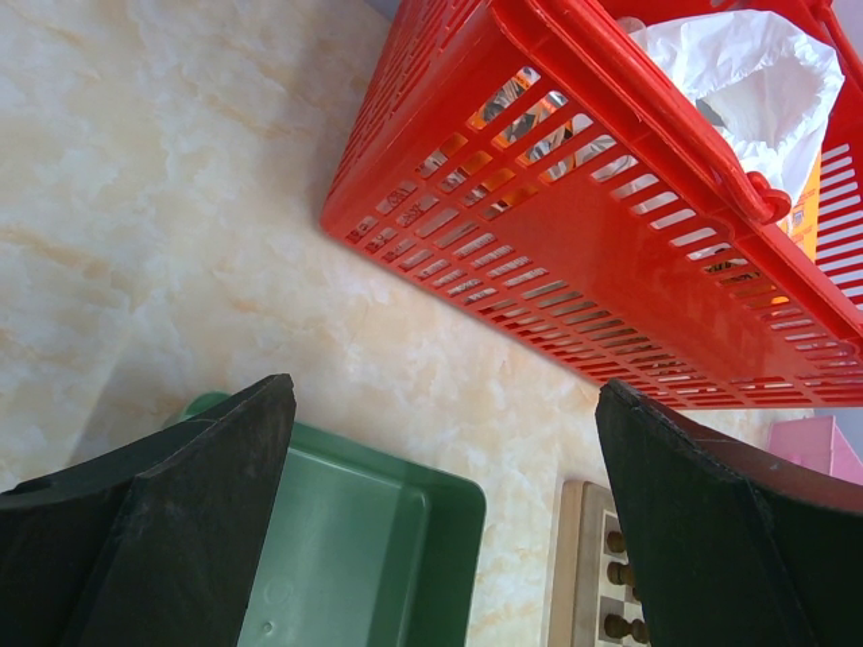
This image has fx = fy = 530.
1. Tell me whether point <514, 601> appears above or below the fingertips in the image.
below
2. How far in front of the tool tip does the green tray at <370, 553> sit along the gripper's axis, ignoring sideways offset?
2.0 centimeters
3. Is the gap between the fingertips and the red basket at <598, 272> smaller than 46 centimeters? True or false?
true
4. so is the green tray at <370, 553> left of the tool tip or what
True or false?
true
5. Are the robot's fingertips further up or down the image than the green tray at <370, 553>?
up
